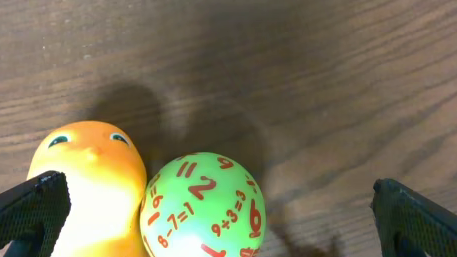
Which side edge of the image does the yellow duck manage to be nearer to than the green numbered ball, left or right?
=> left
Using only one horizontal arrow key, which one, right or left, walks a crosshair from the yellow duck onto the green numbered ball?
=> right
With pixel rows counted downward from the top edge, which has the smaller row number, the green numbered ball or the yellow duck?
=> the yellow duck
